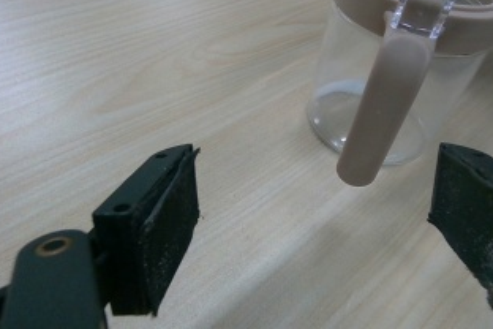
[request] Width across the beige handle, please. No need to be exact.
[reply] Approximately 0.02 metres
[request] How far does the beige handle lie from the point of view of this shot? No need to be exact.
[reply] Approximately 0.12 metres
